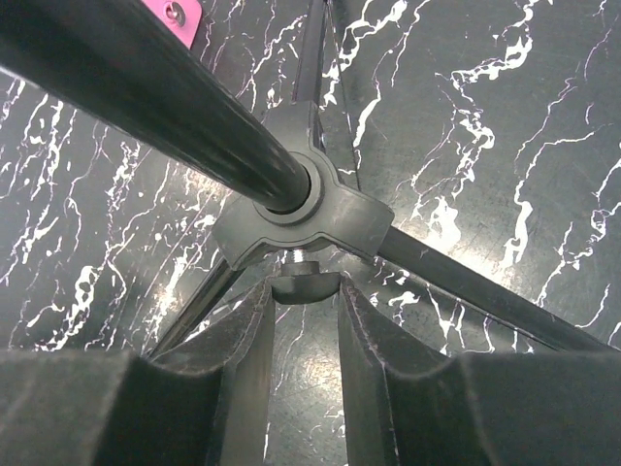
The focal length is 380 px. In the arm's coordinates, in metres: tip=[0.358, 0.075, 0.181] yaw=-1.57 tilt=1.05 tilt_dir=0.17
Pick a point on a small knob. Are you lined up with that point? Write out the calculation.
Small knob: at (306, 283)
Going straight down, the gripper lands at: (307, 287)
Offset right in the image ~ 0.004 m
Offset up in the image ~ 0.001 m
Image right, in the arm's axes = (cos(yaw), sin(yaw)) = (cos(-1.57), sin(-1.57)) = (0.001, -1.000)
Image up, in the arm's axes = (-sin(yaw), cos(yaw)) = (1.000, 0.001)
Move = offset right * image right + offset up * image up = 0.004 * (0.001, -1.000) + 0.001 * (1.000, 0.001) = (0.001, -0.004) m
New position = tip + move = (0.358, 0.075) + (0.001, -0.004) = (0.359, 0.071) m
Distance to move = sqrt(0.001**2 + (-0.004)**2) = 0.004 m
Lined up (within 0.02 m)? 0.004 < 0.02, so yes
